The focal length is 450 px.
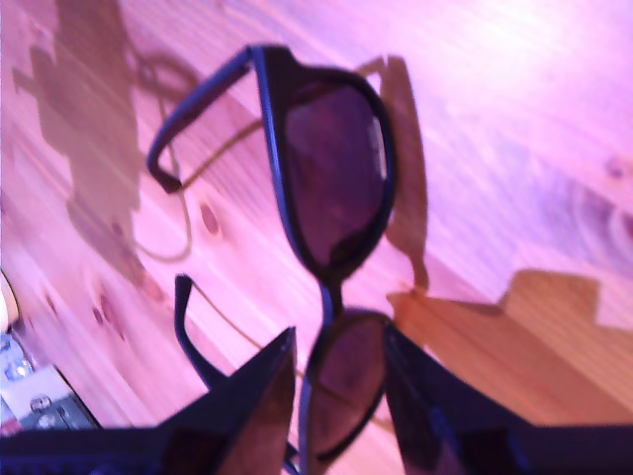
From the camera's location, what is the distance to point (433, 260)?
0.150 metres

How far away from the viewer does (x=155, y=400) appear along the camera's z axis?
34.3 centimetres

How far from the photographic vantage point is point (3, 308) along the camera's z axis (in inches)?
19.71

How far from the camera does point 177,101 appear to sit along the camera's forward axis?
210 millimetres

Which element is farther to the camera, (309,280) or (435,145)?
(309,280)

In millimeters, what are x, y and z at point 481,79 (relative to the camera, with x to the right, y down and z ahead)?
(43, -44, 123)

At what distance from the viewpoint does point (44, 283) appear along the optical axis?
42.8cm

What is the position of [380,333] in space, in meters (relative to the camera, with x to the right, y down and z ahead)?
(0.021, 0.033, 0.162)

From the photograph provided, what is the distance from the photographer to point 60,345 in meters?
0.458

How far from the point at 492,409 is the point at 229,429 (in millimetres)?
48

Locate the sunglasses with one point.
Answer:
(336, 168)

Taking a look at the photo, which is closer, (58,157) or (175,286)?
(175,286)

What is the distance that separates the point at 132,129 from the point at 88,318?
21.0 centimetres

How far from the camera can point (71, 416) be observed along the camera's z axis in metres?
0.455

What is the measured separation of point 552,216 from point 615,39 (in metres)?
0.044

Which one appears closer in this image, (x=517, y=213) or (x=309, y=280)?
(x=517, y=213)

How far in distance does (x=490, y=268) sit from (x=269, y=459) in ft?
0.277

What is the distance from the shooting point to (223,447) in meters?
0.074
